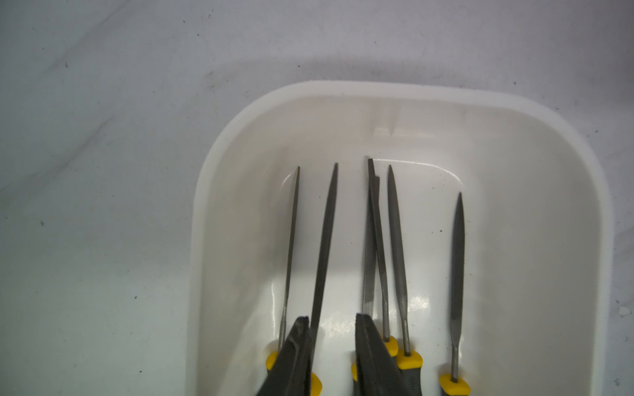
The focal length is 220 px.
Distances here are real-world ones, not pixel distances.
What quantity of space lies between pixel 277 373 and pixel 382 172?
119mm

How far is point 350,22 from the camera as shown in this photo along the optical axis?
0.482 ft

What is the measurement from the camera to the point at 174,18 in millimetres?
146

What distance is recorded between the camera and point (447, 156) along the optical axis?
0.150 meters

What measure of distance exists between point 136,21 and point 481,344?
309 millimetres

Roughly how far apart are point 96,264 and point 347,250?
17.0 centimetres

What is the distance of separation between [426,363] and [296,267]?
0.109 meters

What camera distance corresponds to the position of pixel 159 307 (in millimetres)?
151

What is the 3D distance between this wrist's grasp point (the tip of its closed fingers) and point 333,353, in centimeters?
7.4

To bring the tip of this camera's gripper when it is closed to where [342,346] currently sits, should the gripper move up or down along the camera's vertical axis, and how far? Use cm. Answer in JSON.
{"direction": "down", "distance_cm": 4.4}

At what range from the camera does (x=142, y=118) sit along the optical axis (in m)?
0.147

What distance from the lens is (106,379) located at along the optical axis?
0.152 metres

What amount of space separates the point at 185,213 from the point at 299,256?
0.268ft

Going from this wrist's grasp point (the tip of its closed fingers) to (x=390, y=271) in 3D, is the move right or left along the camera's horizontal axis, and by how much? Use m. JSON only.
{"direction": "right", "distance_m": 0.043}

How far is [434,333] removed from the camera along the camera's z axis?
15.3cm

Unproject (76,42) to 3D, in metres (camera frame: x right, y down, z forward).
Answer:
(-0.164, -0.096, 0.145)

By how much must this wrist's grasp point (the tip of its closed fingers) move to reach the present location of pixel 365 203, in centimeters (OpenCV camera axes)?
(2.6, -4.7, 5.4)

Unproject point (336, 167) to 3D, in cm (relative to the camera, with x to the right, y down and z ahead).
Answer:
(0.7, -2.0, 14.9)

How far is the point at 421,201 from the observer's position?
151mm

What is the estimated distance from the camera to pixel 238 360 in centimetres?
14.9

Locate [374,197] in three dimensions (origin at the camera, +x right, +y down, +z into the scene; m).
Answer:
(0.032, -0.001, 0.147)
